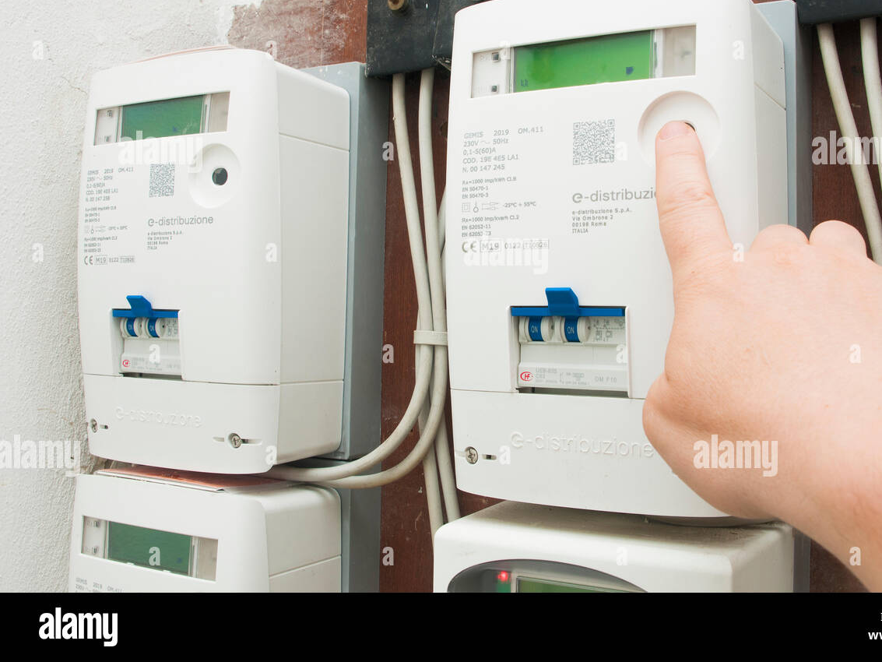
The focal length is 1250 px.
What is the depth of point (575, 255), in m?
0.487
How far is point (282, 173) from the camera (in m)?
0.557
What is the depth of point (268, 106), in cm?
55.2
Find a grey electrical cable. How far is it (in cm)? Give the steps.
Location: (436, 269)
Endpoints: (424, 72), (448, 518)
Span in pixels = sqrt((448 - 424)^2 + (518 - 72)^2) = 447 px
Actual span: about 20.8 cm
Depth = focal length * actual span / span in pixels = 1250 * 20.8 / 447 = 58.2 cm
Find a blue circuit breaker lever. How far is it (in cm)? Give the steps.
Location: (565, 305)
Endpoints: (511, 308), (624, 308)
Span in pixels = 624 - 511 = 113 px
Actual span: about 4.4 cm
Depth = focal length * actual span / span in pixels = 1250 * 4.4 / 113 = 48.7 cm
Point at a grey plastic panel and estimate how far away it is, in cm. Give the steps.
Location: (360, 314)
Endpoints: (360, 589), (364, 66)
Span in pixels = sqrt((364 - 360)^2 + (589 - 66)^2) = 523 px
Actual span: about 25.5 cm
Depth = focal length * actual span / span in pixels = 1250 * 25.5 / 523 = 60.9 cm
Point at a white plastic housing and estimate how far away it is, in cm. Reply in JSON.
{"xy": [580, 247], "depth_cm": 48.7}
